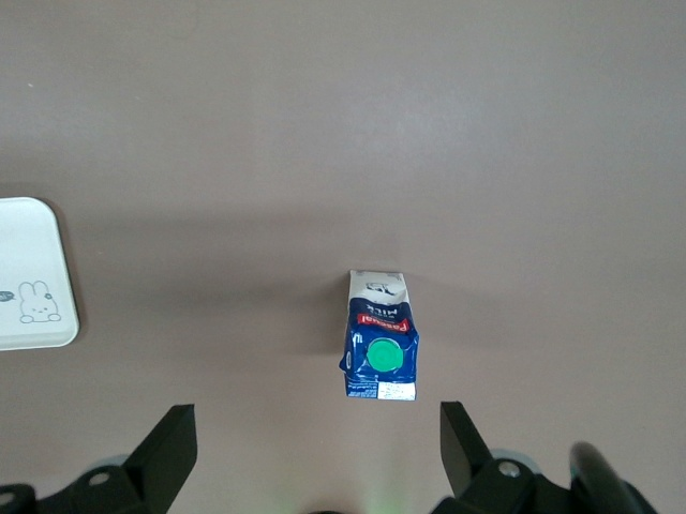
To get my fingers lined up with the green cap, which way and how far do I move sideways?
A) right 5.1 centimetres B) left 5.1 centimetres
A)
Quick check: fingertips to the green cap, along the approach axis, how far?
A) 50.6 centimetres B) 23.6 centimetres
B)
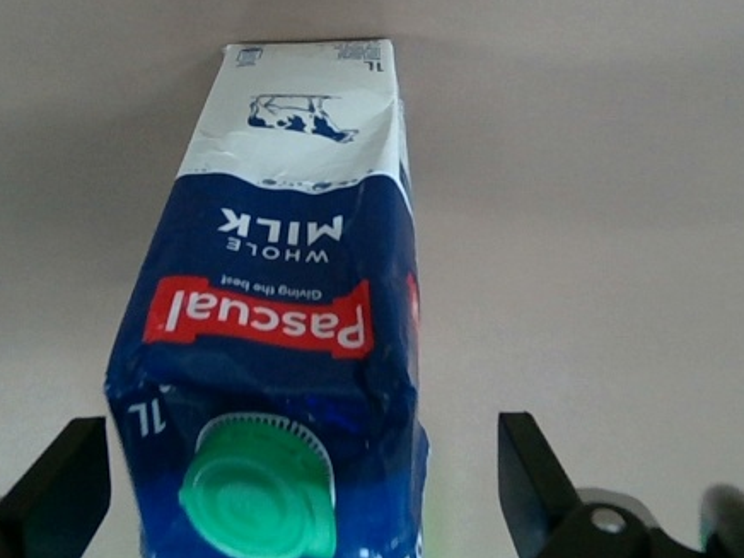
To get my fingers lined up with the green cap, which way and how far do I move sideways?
Left 0.8 centimetres.
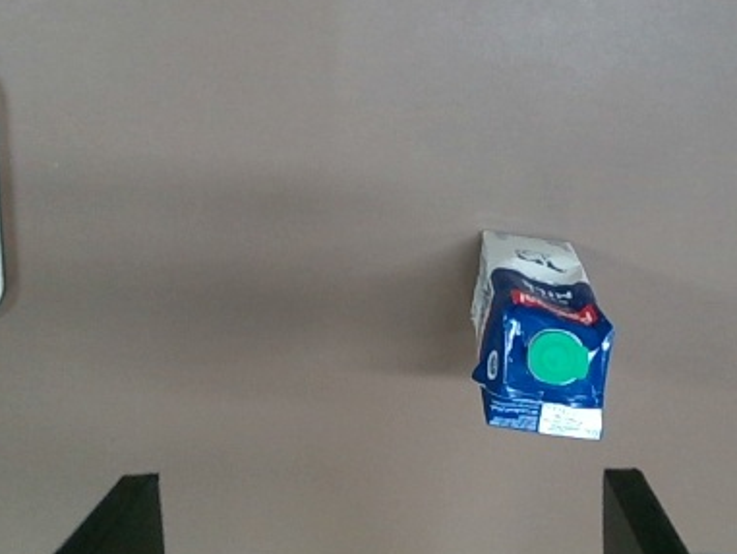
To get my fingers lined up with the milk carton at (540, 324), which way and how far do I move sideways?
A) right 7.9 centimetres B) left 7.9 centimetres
A)
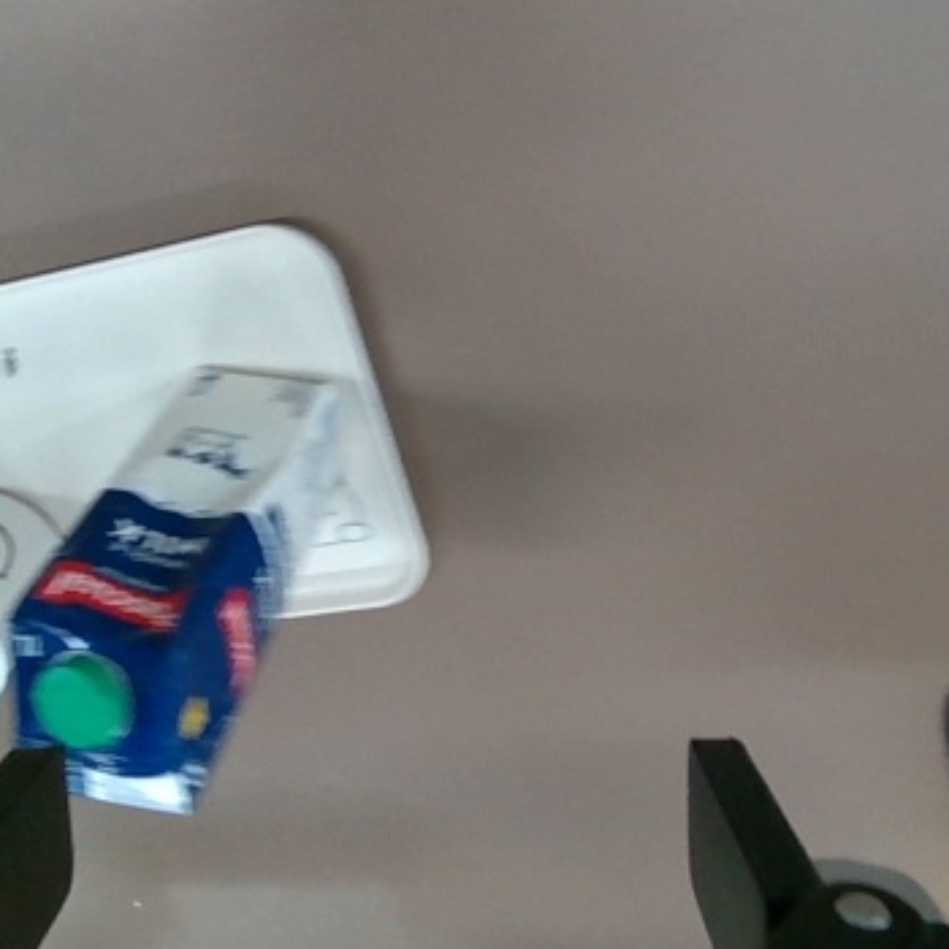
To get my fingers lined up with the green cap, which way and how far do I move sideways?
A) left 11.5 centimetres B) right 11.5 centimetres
A)
